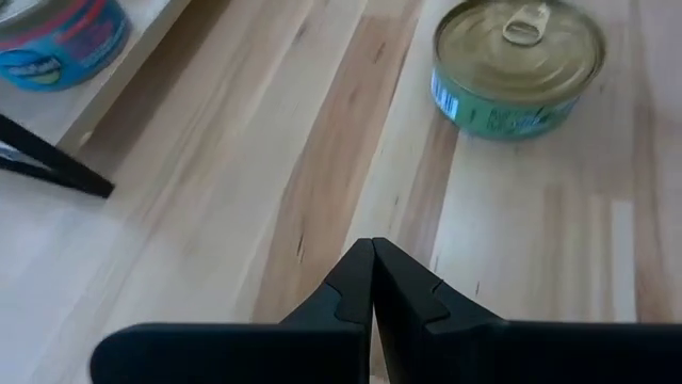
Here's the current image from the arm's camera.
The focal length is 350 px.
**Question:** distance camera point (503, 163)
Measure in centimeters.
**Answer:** About 18.7 cm from the camera.

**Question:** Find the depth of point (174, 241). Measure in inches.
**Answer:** Maybe 7.6 in.

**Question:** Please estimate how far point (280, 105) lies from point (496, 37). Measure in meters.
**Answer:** It's about 0.133 m.

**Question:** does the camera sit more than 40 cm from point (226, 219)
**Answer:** no

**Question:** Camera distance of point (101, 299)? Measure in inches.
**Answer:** Depth: 7.3 in.

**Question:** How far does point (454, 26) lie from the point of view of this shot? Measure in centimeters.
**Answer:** Estimated at 19.0 cm.

